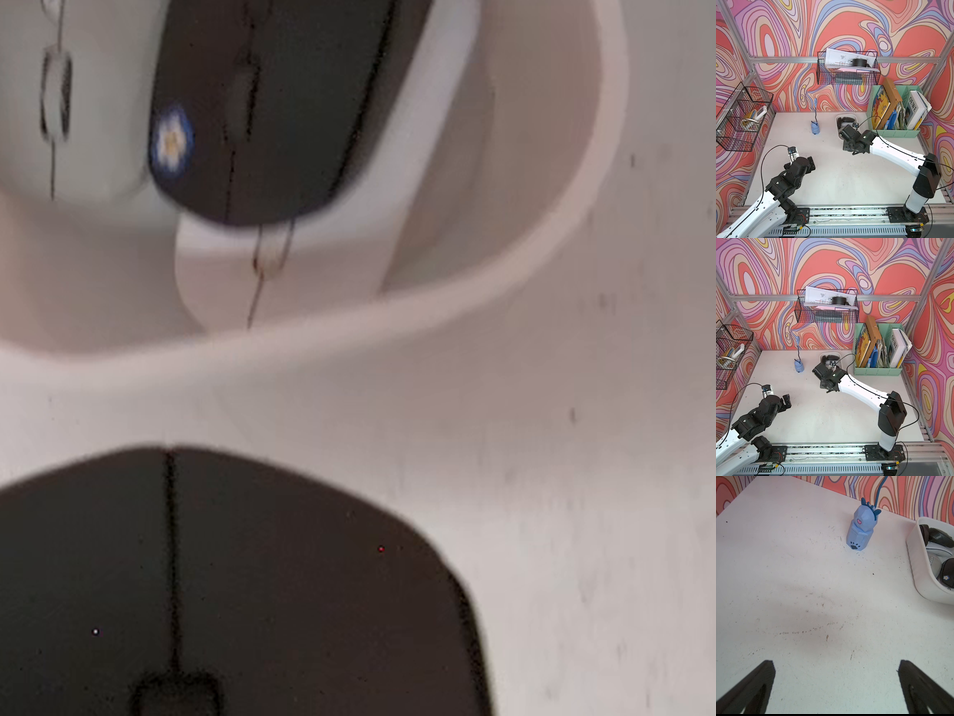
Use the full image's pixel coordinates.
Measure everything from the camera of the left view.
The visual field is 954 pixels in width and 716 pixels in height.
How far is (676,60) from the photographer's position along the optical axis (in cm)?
30.2

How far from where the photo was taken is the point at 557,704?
0.256 metres

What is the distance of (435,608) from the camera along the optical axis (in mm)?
81

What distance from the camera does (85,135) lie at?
0.863 ft

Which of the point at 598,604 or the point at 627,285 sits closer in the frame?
the point at 598,604

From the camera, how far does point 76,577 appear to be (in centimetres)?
7.4

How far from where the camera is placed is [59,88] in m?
0.260

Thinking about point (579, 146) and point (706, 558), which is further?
point (706, 558)

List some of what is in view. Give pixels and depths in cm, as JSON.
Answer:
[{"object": "storage box", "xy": [591, 56], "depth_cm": 22.8}]

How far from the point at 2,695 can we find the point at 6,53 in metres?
0.226

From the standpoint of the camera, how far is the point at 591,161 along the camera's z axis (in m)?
0.219

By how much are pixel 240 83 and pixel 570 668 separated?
0.161 m

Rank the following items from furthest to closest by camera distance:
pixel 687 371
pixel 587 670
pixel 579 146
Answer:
pixel 687 371 > pixel 587 670 > pixel 579 146

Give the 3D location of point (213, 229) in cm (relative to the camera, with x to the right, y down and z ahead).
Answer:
(-3.9, -2.9, 25.2)

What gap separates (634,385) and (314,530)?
0.212 metres

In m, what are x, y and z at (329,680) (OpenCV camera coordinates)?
(-0.002, 0.024, 0.075)

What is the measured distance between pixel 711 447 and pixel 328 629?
21.9 centimetres

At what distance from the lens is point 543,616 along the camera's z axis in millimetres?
261
